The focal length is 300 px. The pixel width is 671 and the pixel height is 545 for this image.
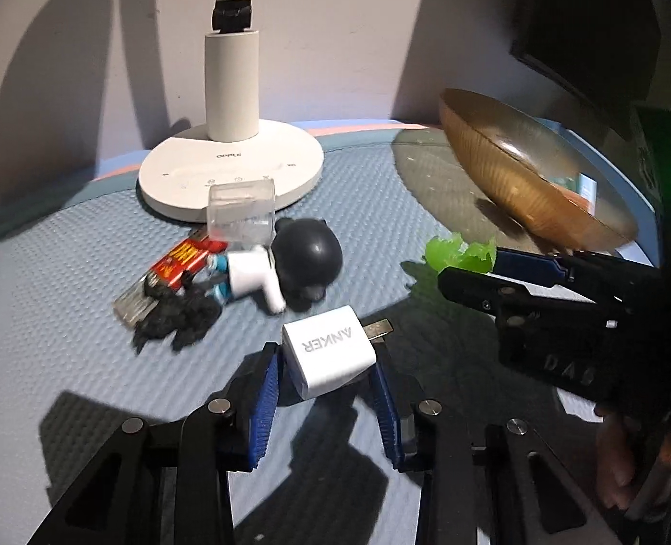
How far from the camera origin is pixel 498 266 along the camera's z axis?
0.173 metres

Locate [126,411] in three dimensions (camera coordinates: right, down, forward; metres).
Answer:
(-0.099, 0.066, 0.103)

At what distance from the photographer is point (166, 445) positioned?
6.0cm

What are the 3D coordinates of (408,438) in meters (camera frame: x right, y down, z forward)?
(0.019, 0.043, 0.066)

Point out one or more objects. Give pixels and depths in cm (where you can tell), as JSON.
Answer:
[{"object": "clear cup", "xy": [241, 214]}, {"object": "white charger", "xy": [329, 351], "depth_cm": 10.5}, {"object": "black-headed toy", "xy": [310, 257], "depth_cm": 14.4}, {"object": "red packet", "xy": [185, 262], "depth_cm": 15.1}]

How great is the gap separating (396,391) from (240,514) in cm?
8.6

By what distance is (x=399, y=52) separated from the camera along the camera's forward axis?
0.974ft

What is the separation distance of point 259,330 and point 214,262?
4.1 cm

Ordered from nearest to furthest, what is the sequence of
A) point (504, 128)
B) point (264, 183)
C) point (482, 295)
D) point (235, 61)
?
point (482, 295) < point (264, 183) < point (235, 61) < point (504, 128)

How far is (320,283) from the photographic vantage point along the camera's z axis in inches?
5.87

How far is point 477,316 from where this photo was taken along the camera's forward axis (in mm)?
173

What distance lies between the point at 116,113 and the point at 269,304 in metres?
0.277

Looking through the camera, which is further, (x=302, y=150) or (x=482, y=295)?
(x=302, y=150)

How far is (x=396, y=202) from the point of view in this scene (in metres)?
0.232

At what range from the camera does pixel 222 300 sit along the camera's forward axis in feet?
0.462

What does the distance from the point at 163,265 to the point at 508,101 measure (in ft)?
2.006

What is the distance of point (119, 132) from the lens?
23.0 centimetres

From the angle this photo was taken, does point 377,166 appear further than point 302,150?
Yes
